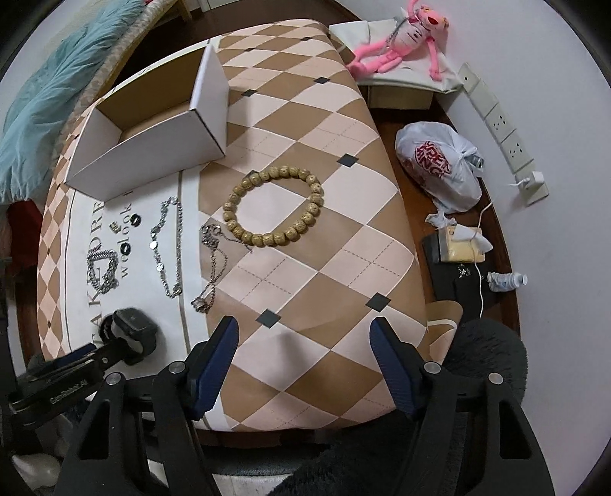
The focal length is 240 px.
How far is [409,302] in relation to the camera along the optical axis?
0.17m

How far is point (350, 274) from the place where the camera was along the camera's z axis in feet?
0.57

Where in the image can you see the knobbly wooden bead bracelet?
(273,206)

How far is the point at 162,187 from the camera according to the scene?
200mm

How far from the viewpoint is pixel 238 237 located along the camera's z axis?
183 mm

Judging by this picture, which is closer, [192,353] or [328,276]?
[192,353]

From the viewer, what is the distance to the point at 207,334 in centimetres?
17.4

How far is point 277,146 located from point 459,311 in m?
0.27

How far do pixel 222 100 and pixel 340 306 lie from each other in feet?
0.74

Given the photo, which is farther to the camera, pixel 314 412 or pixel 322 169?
pixel 322 169

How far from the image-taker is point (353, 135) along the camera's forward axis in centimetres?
19.2

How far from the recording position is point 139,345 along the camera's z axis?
0.15 m

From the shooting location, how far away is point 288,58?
0.723ft

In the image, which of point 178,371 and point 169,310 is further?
point 169,310

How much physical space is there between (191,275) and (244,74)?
248 mm

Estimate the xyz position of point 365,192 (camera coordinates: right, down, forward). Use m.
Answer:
(0.050, -0.054, 0.181)

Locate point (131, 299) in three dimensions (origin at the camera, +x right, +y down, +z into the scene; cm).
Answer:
(-16.9, 3.9, 18.4)

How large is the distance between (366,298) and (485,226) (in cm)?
66.2
